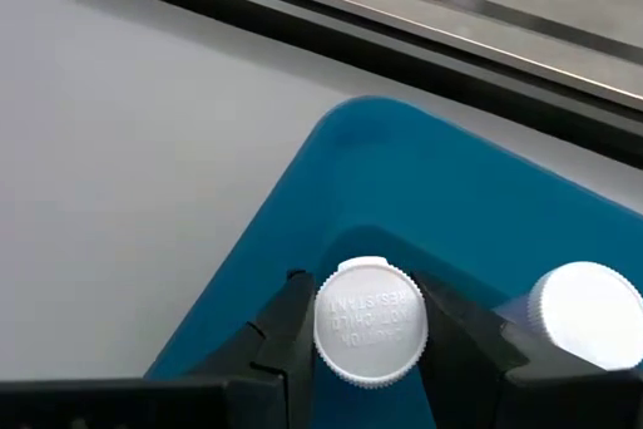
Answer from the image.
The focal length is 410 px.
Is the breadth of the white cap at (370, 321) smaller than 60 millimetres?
Yes.
